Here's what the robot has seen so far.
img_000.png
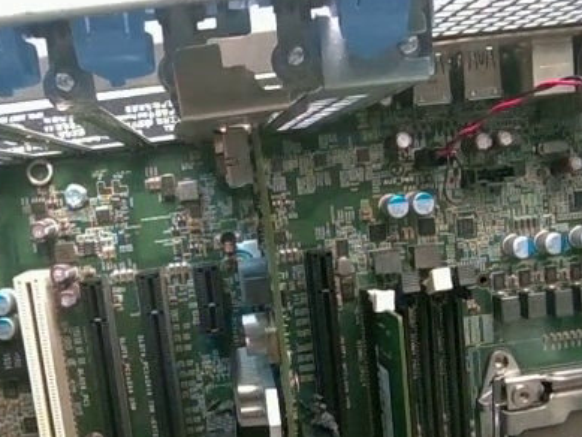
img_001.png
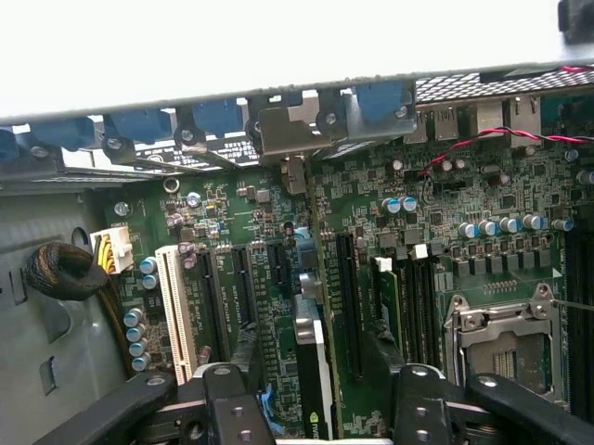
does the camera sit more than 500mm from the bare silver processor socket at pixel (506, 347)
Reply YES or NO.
NO

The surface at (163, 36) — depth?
about 61mm

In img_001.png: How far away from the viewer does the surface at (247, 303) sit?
about 219mm

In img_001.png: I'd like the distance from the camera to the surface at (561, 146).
about 220mm

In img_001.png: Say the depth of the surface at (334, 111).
about 105mm

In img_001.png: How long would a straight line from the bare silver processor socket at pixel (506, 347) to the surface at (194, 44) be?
about 250mm

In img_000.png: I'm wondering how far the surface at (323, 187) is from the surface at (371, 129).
about 27mm

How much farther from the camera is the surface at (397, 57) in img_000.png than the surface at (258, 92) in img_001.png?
45mm

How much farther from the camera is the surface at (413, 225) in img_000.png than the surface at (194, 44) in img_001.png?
163mm

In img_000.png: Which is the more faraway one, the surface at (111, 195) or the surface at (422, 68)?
the surface at (111, 195)

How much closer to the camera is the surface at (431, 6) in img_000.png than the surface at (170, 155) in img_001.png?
101mm

